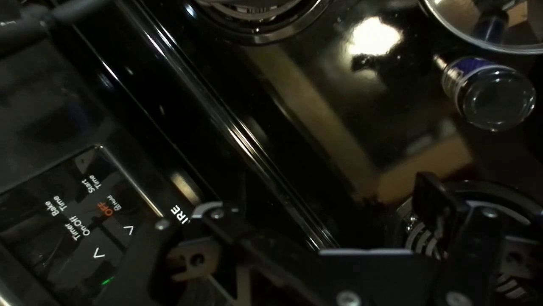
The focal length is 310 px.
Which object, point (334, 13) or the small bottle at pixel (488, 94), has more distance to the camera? Point (334, 13), by depth.
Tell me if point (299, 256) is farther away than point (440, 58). nope
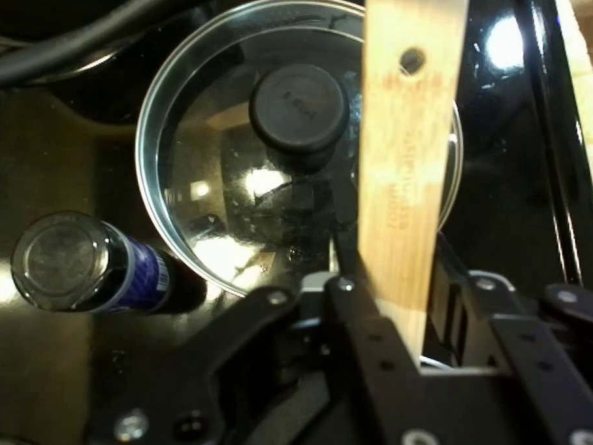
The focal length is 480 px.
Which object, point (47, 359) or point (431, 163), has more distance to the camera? Point (47, 359), by depth.
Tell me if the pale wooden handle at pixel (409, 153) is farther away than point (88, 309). nope
